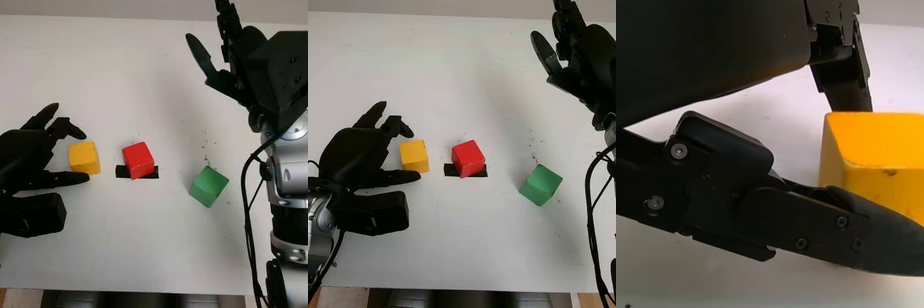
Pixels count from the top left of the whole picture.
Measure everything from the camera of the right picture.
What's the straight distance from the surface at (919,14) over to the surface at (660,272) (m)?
0.546
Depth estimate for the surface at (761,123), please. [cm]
25.9
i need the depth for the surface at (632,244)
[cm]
16.1
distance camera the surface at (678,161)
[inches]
3.1
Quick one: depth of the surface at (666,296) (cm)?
13.8
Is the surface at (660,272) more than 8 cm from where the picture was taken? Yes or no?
Yes.
